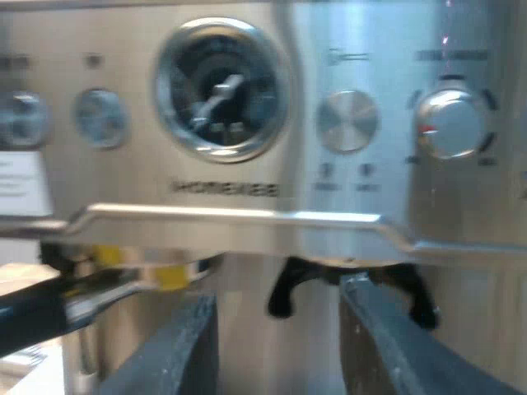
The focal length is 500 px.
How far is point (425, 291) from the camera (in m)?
0.238
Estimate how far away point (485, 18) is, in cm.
14.8
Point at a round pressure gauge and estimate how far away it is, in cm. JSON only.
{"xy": [218, 90], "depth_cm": 17.2}
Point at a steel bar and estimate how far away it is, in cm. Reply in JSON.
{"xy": [247, 218], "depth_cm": 18.0}
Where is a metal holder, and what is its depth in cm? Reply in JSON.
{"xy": [99, 300], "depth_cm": 21.8}
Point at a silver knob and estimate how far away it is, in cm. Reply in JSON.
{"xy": [450, 123], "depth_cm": 15.5}
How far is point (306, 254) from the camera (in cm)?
18.0
